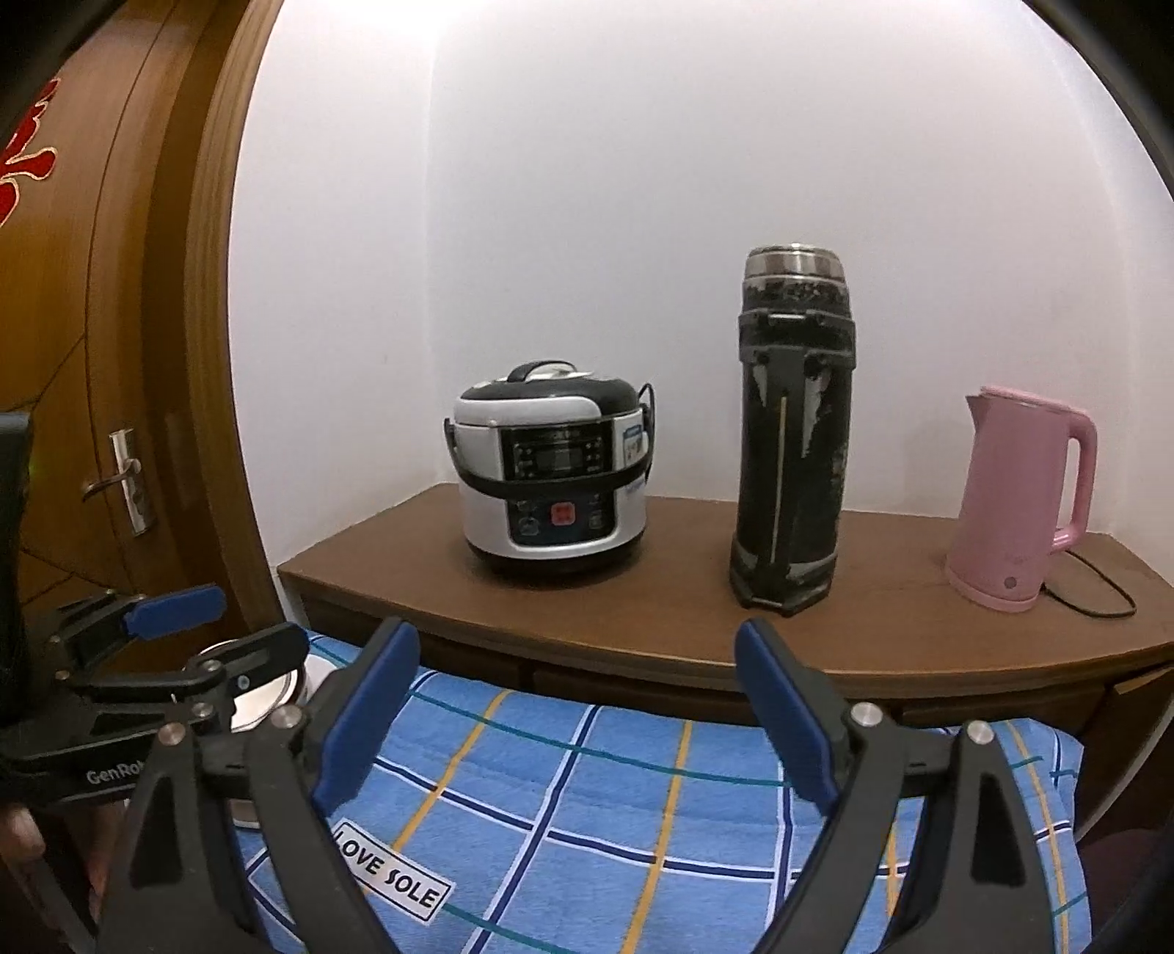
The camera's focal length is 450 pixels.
If the wrist turned the camera away from the tall black flask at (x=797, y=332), would it be turning left or right? left
If the tall black flask started tipping sideways toward the rice cooker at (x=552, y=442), which side of the tall black flask, right or left as the camera sees it, would need a brace? left
